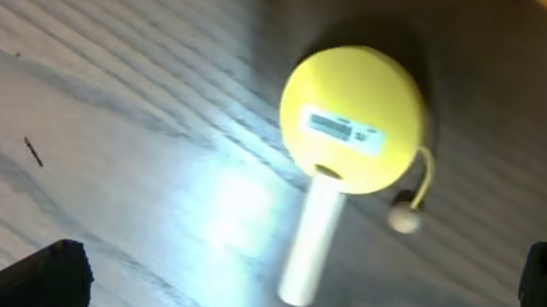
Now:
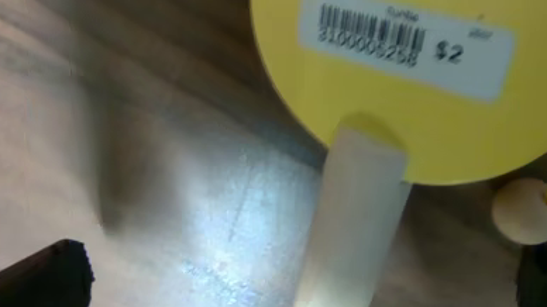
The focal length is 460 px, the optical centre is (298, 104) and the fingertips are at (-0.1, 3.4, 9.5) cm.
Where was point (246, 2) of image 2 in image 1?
[278, 109]
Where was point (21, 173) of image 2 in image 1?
[140, 185]
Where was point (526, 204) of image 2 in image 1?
[402, 212]
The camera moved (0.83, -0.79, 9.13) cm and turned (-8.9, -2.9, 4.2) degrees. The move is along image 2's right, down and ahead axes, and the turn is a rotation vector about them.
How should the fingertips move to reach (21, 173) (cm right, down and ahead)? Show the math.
Match in image 1: (140, 185)
Lens distortion: small
With the camera's turn undone = (140, 185) rotated by (8.9, 2.9, -4.2) degrees = (172, 122)
Shift in x = 172 - 21 = 151 px
Pixels from centre = 172 - 298 = -126 px
Depth = (focal length * move right - pixels from centre * move ahead) / shift = (460 * 0.83 - (-126) * 9.13) / 151 = (381.8 - (-1150.38)) / 151 = 1532.18 / 151 = 10.1 cm
Right of the camera = (x - centre x) * depth / focal length = (21 - 298) * 10.1 / 460 = -6.1 cm
Down from the camera = (y - centre y) * depth / focal length = (173 - 104) * 10.1 / 460 = 1.5 cm
Offset = (right, down, depth) - fingertips = (-6.1, 1.5, 10.1) - (-0.1, 3.4, 9.5) = (-6.0, -1.9, 0.6) cm
Between the fingers? no
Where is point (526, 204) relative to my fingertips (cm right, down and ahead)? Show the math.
Match in image 1: (402, 212)
Lens distortion: small
With the camera's turn undone = (402, 212) rotated by (8.9, 2.9, -4.2) degrees = (429, 131)
Shift in x = 429 - 526 = -97 px
Pixels from centre = 429 - 298 = 131 px
Depth = (focal length * move right - pixels from centre * move ahead) / shift = (460 * 0.83 - 131 * 9.13) / (-97) = (381.8 - 1196.03) / (-97) = -814.23 / (-97) = 8.4 cm
Right of the camera = (x - centre x) * depth / focal length = (526 - 298) * 8.4 / 460 = 4.2 cm
Down from the camera = (y - centre y) * depth / focal length = (204 - 104) * 8.4 / 460 = 1.8 cm
Offset = (right, down, depth) - fingertips = (4.2, 1.8, 8.4) - (-0.1, 3.4, 9.5) = (4.3, -1.6, -1.1) cm
Between the fingers? no
